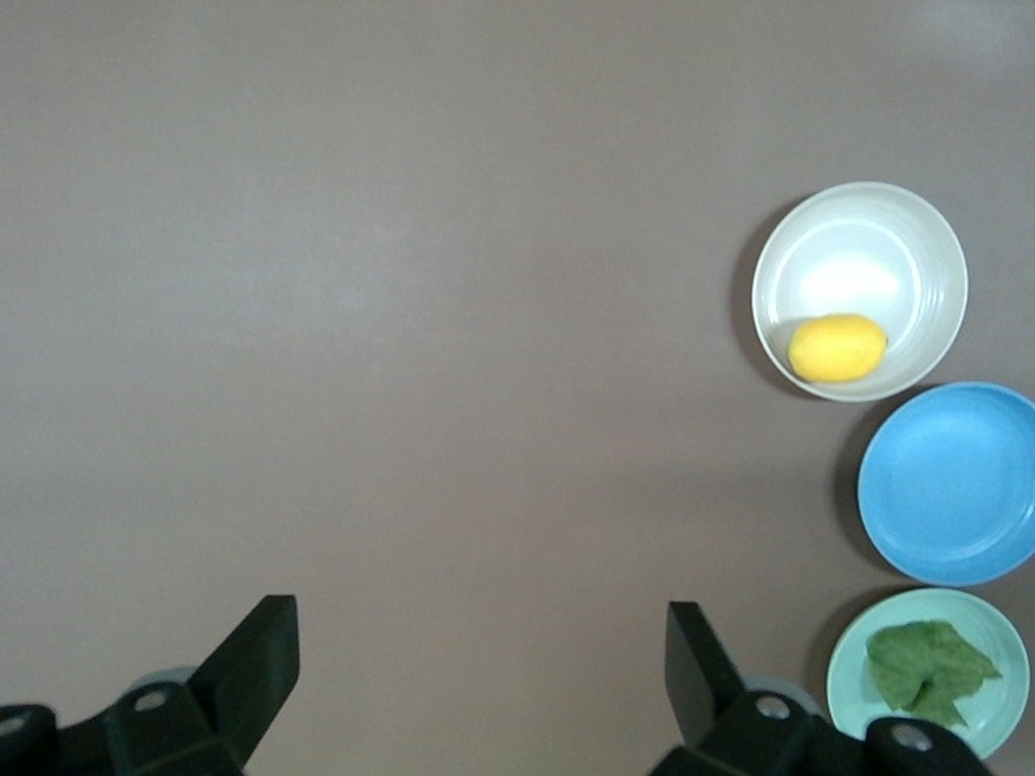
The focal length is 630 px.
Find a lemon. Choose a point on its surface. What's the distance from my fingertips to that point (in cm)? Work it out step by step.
Where the fingertips would meet: at (483, 631), depth ≈ 16.4 cm
Lemon: at (835, 348), depth ≈ 54.0 cm
Ahead = object depth − fingertip depth = 54.0 − 16.4 = 37.6 cm
Right of the fingertips ≈ 28.1 cm
Down from the fingertips ≈ -10.3 cm
Distance = √(ahead² + right² + down²) = √(37.6² + 28.1² + (-10.3)²) = 48.1 cm
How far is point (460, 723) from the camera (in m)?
0.647
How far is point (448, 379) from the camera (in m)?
0.605
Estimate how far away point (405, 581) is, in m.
0.630
